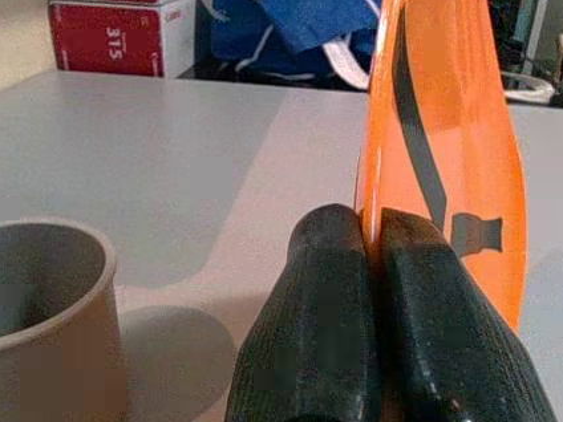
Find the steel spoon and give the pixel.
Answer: I'd need a view that shows the steel spoon, and this one doesn't.
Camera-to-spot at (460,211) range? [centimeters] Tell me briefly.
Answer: It's roughly 19.7 cm from the lens.
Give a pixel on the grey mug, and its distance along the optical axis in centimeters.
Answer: (5,352), 18.6 cm
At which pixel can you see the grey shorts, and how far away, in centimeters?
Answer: I can't find the grey shorts in this picture.
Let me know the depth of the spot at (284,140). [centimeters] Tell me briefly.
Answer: 55.6 cm, roughly.
